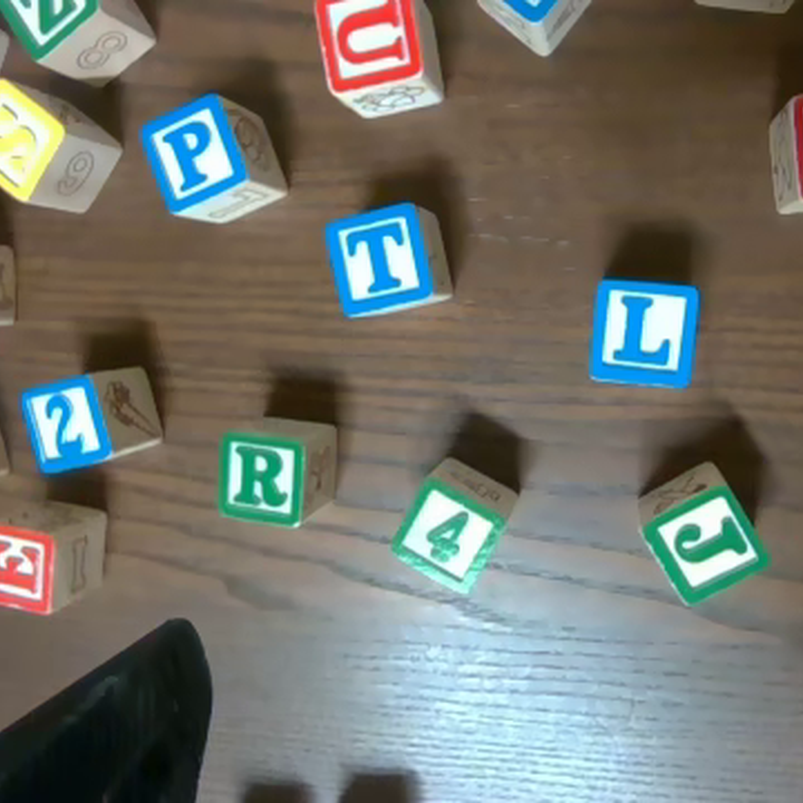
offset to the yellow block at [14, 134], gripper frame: left 16.4 centimeters, then up 5.2 centimeters, then forward 18.0 centimeters
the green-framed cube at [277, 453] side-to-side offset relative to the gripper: left 7.6 centimeters
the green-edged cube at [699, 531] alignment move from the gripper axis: right 5.9 centimeters, then down 5.8 centimeters
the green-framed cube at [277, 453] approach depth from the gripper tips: 13.7 centimeters
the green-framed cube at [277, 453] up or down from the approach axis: down
